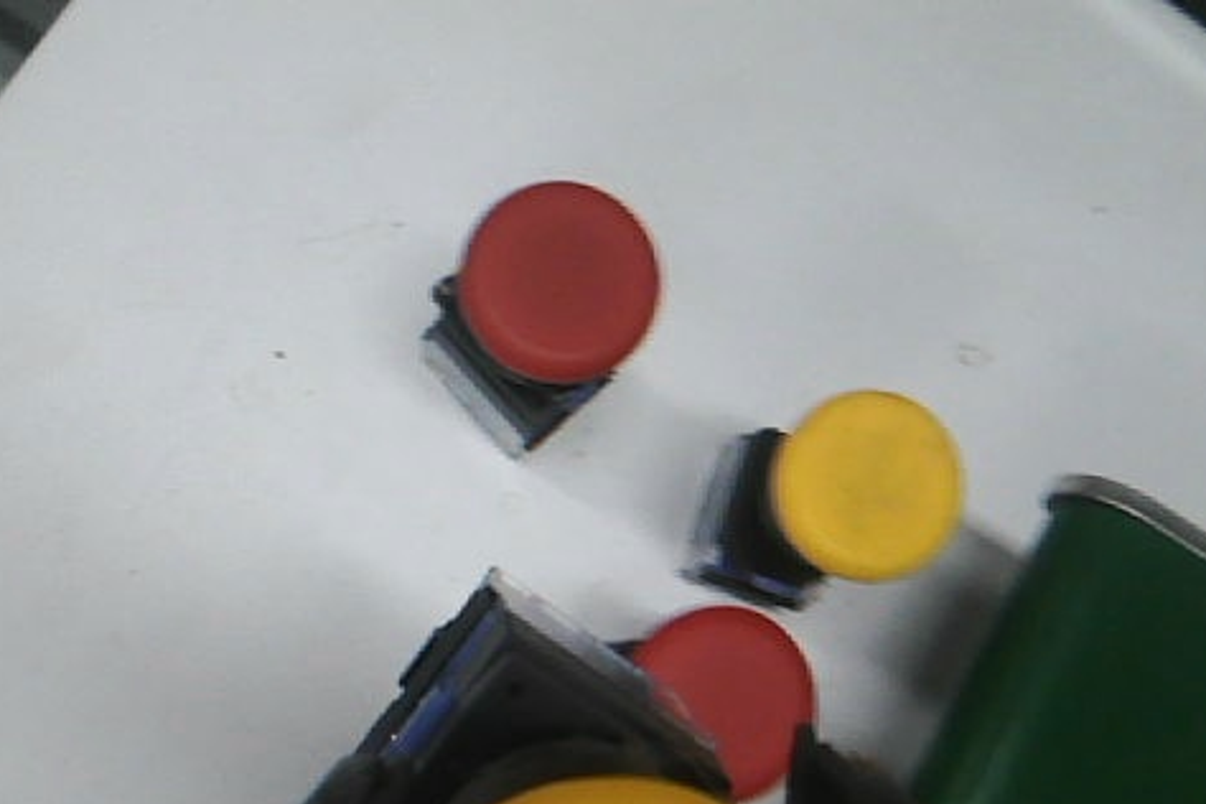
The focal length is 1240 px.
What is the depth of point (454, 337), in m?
0.260
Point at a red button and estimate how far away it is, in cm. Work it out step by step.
Pixel: (561, 273)
Edges: (489, 212), (630, 352)
Apparent size = √((630 - 489)² + (352 - 212)²) = 199 px
Actual size ≈ 3.6 cm
Depth = focal length × actual size / apparent size = 1240 × 3.6 / 199 = 22.4 cm
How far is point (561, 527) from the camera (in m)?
0.301
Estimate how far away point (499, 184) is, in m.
0.304
